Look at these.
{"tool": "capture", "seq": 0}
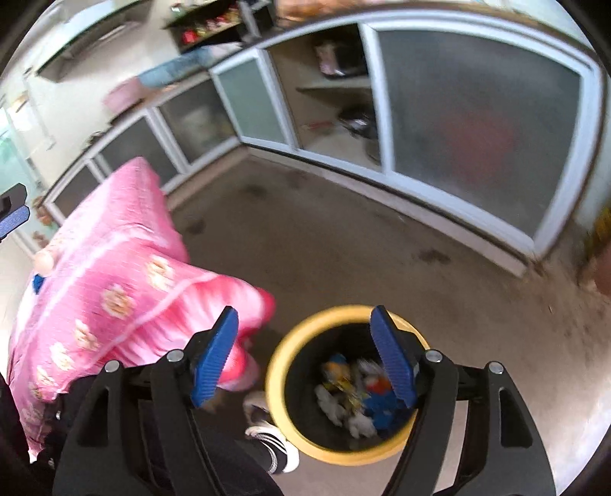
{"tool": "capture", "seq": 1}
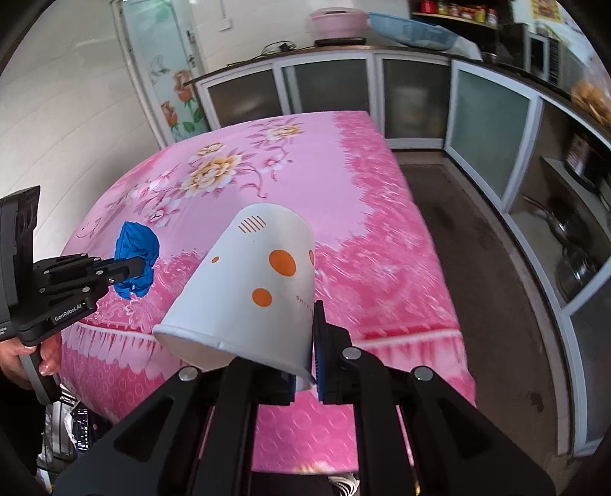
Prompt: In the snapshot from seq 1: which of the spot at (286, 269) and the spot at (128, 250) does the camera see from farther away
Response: The spot at (128, 250) is the farther one.

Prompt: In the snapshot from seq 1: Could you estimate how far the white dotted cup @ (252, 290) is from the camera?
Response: Its depth is about 3.7 in.

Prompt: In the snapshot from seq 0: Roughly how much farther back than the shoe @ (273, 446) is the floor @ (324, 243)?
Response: Close to 18.7 in.

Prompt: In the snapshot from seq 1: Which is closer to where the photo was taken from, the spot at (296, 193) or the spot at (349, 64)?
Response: The spot at (296, 193) is closer.

